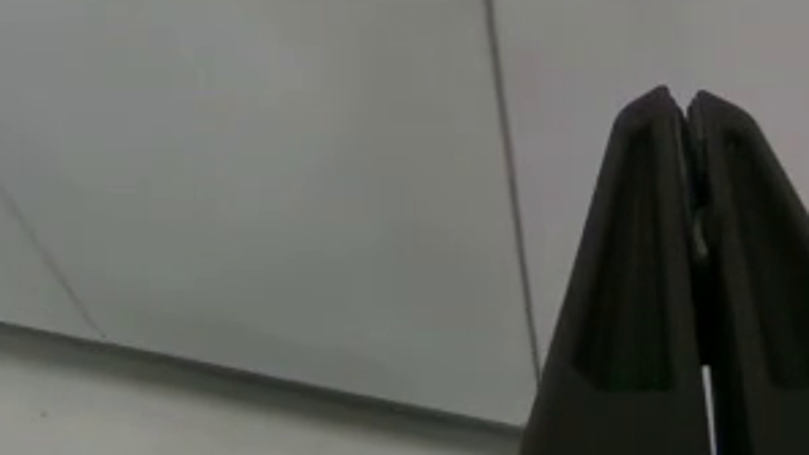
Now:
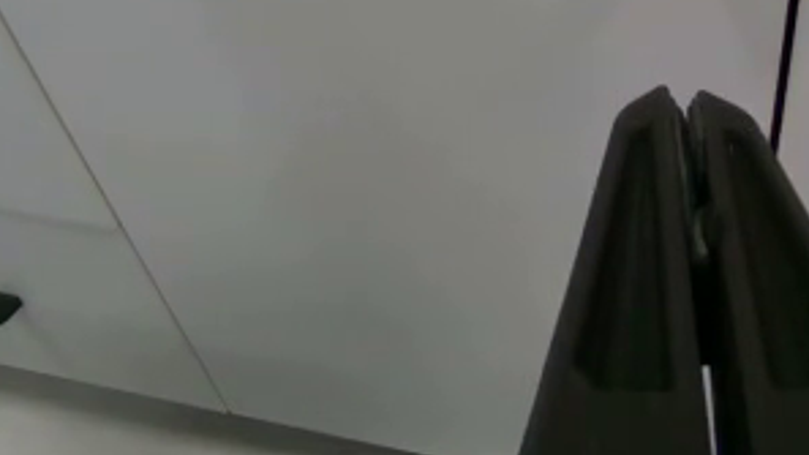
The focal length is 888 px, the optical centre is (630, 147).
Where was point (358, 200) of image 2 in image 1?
[166, 121]
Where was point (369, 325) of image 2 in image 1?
[199, 246]
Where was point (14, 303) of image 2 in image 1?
out of view
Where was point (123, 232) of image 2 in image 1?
out of view
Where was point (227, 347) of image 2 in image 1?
[85, 273]
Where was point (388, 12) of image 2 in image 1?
out of view
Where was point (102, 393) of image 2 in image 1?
out of view
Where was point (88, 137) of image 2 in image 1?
out of view
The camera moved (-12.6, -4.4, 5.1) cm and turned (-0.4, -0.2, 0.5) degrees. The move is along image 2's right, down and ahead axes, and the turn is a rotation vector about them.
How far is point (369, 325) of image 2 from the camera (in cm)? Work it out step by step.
Match in image 1: (199, 246)
Lens distortion: small
Without the rotation = (199, 246) rotated by (0.4, 0.2, -0.5) degrees = (204, 243)
Parallax in x = 204 - 369 = -165 px
Pixels from centre = 204 - 630 = -426 px
Depth = (focal length · move right - pixels from centre · move ahead) / parallax = (888 · (-12.6) - (-426) · 5.1) / (-165) = (-11188.8 - (-2172.6)) / (-165) = -9016.2 / (-165) = 54.6 cm
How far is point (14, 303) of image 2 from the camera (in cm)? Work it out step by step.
Match in image 1: out of view, so can't triangulate
Depth by eye ≈ 62.6 cm
